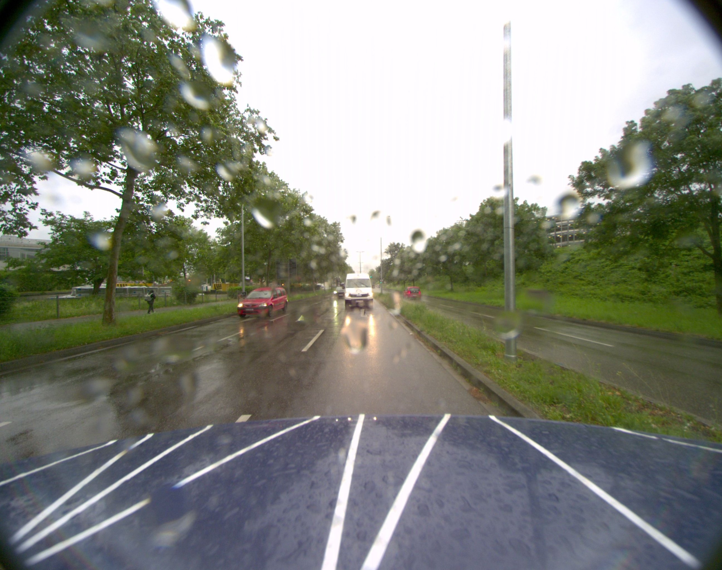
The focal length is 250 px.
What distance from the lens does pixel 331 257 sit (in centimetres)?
5281

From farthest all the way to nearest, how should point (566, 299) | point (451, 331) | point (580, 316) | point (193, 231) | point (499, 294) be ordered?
point (193, 231) > point (499, 294) > point (566, 299) > point (580, 316) > point (451, 331)

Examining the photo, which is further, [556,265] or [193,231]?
[193,231]

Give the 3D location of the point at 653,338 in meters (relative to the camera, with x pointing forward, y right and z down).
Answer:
(8.37, 9.62, 1.65)

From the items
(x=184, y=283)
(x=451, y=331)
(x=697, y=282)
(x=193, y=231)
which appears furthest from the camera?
(x=193, y=231)

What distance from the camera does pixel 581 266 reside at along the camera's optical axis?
24.9m

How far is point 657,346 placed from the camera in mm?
8514

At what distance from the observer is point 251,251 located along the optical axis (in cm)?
2561

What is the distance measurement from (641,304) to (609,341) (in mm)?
7341

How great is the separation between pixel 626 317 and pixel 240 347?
49.3 ft

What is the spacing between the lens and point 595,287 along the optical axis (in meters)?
19.5

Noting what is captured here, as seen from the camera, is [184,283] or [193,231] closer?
[184,283]

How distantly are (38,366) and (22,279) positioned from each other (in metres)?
25.9

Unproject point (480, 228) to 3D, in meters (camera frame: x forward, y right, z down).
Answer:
(23.75, 11.08, -5.59)

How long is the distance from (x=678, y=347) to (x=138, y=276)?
36.3m

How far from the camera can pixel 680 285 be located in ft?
48.0

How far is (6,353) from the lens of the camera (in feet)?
18.0

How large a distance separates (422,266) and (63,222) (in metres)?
48.4

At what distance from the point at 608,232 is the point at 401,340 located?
1138 centimetres

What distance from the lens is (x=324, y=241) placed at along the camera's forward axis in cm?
4714

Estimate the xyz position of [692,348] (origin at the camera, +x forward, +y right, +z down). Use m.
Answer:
(7.34, 9.56, 1.74)

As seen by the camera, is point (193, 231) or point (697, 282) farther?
point (193, 231)

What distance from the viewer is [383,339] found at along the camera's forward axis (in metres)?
7.62
